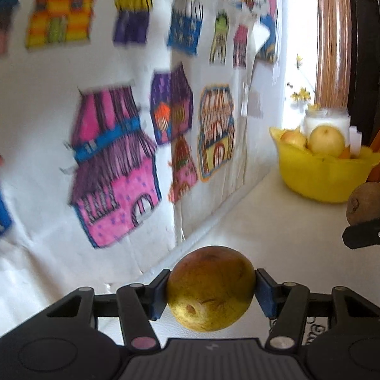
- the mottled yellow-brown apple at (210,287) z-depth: 11.2 cm
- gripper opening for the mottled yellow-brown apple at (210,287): 4.8 cm
